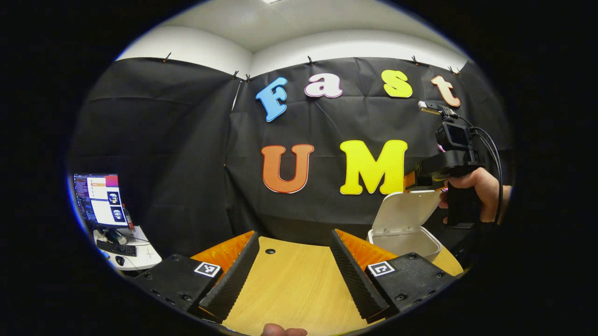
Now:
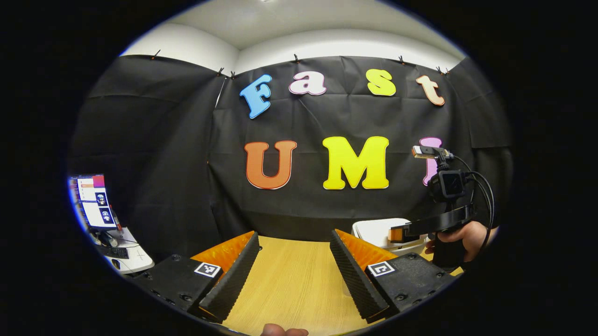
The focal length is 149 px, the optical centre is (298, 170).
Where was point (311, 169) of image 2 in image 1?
[329, 173]
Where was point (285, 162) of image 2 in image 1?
[302, 166]
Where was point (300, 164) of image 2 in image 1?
[317, 168]
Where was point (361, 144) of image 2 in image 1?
[380, 148]
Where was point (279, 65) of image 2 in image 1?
[293, 67]
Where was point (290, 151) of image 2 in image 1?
[307, 155]
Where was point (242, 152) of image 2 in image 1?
[259, 156]
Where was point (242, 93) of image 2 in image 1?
[258, 96]
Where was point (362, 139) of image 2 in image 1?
[380, 143]
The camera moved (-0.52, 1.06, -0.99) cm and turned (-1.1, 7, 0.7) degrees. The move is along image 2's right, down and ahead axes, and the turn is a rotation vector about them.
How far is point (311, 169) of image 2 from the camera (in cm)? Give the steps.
Same point in image 1: (329, 173)
Lens distortion: small
Without the rotation = (329, 173) rotated by (1.1, -7, -0.7) degrees = (310, 170)
Parallax in x = 310 - 311 = -1 px, too small to triangulate
Depth by eye ≈ 83.0 cm
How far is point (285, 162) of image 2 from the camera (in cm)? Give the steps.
Same point in image 1: (302, 166)
Lens distortion: small
Without the rotation = (302, 166) rotated by (1.1, -7, -0.7) degrees = (284, 163)
Parallax in x = 284 - 285 = -1 px, too small to triangulate
Depth by eye ≈ 86.2 cm
